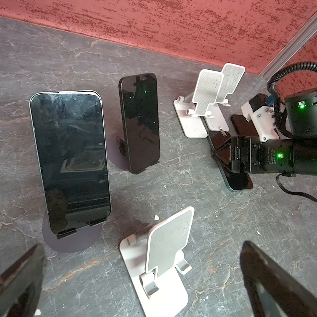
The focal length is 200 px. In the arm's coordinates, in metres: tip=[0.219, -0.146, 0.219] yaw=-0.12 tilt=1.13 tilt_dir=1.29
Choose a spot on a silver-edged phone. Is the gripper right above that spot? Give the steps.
Silver-edged phone: at (71, 162)
Where the gripper would land: (87, 283)
Error right in the picture ≈ -0.046 m
Error up in the picture ≈ 0.096 m
Picture right, in the arm's axes = (cos(yaw), sin(yaw)) = (cos(-0.12), sin(-0.12)) = (0.993, -0.120)
Picture up, in the arm's axes = (-sin(yaw), cos(yaw)) = (0.120, 0.993)
Move = error right × picture right + error up × picture up = -0.046 × (0.993, -0.120) + 0.096 × (0.120, 0.993) = (-0.034, 0.101) m
New position = tip + move = (0.219, -0.146) + (-0.034, 0.101) = (0.185, -0.045) m
Distance to move = √((-0.034)² + 0.101²) = 0.107 m
Lined up (within 0.02 m)? 0.107 ≥ 0.02, so no
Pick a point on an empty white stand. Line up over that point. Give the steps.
Empty white stand: at (164, 258)
Where the gripper would land: (87, 283)
Error right in the picture ≈ 0.078 m
Error up in the picture ≈ 0.020 m
Picture right, in the arm's axes = (cos(yaw), sin(yaw)) = (cos(-0.12), sin(-0.12)) = (0.993, -0.120)
Picture up, in the arm's axes = (-sin(yaw), cos(yaw)) = (0.120, 0.993)
Move = error right × picture right + error up × picture up = 0.078 × (0.993, -0.120) + 0.020 × (0.120, 0.993) = (0.080, 0.010) m
New position = tip + move = (0.219, -0.146) + (0.080, 0.010) = (0.299, -0.136) m
Distance to move = √(0.080² + 0.010²) = 0.081 m
Lined up before moving (within 0.02 m)? 0.081 ≥ 0.02, so no
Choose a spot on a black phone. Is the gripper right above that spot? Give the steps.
Black phone: at (139, 123)
Where the gripper would land: (87, 283)
Error right in the picture ≈ 0.040 m
Error up in the picture ≈ 0.192 m
Picture right, in the arm's axes = (cos(yaw), sin(yaw)) = (cos(-0.12), sin(-0.12)) = (0.993, -0.120)
Picture up, in the arm's axes = (-sin(yaw), cos(yaw)) = (0.120, 0.993)
Move = error right × picture right + error up × picture up = 0.040 × (0.993, -0.120) + 0.192 × (0.120, 0.993) = (0.063, 0.186) m
New position = tip + move = (0.219, -0.146) + (0.063, 0.186) = (0.282, 0.040) m
Distance to move = √(0.063² + 0.186²) = 0.196 m
Lined up (within 0.02 m)? 0.196 ≥ 0.02, so no
